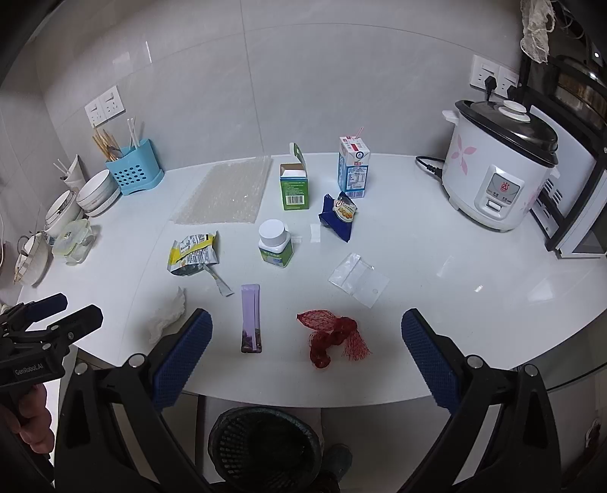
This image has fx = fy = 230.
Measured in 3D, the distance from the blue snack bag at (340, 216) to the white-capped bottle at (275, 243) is one hundred seventeen millimetres.
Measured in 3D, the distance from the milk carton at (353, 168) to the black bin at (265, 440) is eight hundred sixty-three millimetres.
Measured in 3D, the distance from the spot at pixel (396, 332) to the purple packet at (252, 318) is one hundred ninety-seven millimetres.
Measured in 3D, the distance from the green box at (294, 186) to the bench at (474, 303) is three hundred fifty-nine millimetres.
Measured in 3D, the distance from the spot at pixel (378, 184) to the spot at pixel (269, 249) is two hundred ninety millimetres.
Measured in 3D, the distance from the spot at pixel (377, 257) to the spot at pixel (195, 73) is five hundred fifty-three millimetres.
